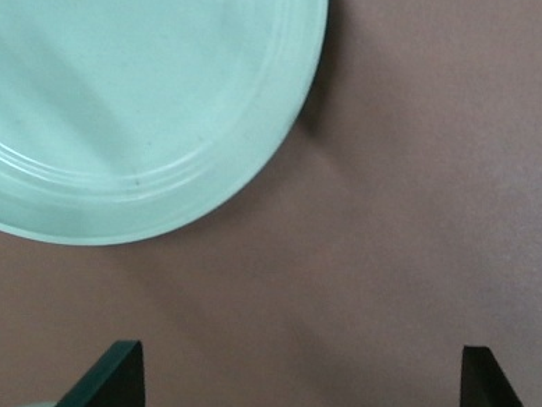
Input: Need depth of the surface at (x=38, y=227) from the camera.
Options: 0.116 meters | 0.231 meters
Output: 0.231 meters
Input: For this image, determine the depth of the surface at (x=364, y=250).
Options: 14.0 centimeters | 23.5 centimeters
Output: 23.5 centimeters
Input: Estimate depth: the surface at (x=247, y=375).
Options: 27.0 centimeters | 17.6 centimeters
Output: 27.0 centimeters
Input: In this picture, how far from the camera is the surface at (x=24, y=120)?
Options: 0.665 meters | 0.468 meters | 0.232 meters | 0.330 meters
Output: 0.232 meters
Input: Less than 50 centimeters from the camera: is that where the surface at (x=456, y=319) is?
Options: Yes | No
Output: Yes
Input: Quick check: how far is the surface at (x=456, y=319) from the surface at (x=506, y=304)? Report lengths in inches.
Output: 0.9 inches
